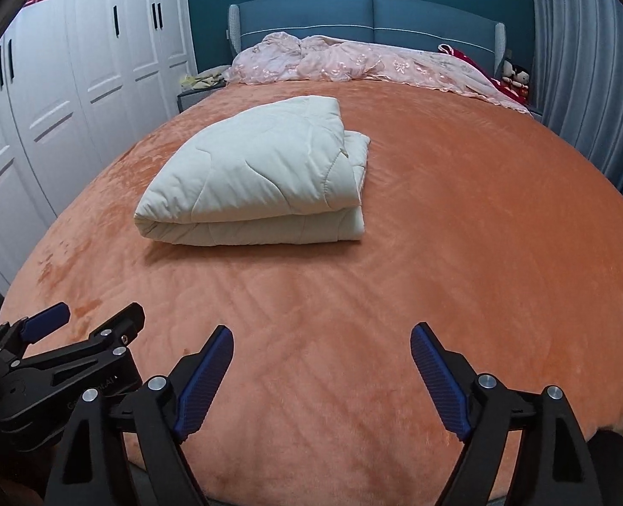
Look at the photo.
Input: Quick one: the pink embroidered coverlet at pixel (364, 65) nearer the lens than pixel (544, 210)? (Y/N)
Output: N
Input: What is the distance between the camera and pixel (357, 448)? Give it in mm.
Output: 145 millimetres
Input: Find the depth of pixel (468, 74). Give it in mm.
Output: 1023 millimetres
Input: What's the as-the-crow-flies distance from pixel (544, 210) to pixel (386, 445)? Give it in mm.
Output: 443 millimetres
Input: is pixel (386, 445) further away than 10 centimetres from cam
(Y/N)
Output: Y
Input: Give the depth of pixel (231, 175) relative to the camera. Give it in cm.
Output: 24 centimetres
